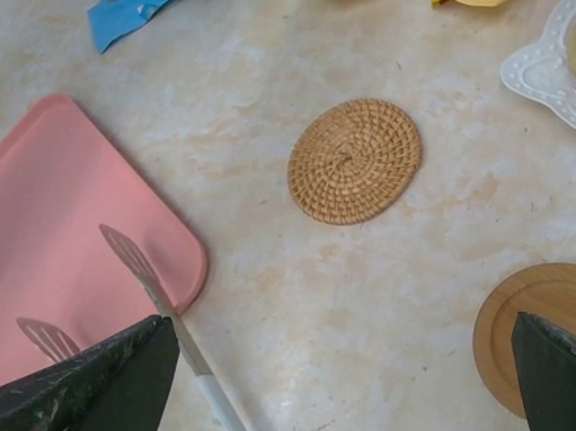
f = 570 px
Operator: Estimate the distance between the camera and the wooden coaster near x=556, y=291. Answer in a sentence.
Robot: From the viewpoint of this photo, the wooden coaster near x=556, y=291 is 31.8 centimeters away.
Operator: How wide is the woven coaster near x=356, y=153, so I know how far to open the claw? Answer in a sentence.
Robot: A gripper closing on the woven coaster near x=356, y=153 needs an opening of about 10.0 centimeters.
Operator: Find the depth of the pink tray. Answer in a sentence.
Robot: From where the picture was taken, the pink tray is about 50.0 centimeters away.
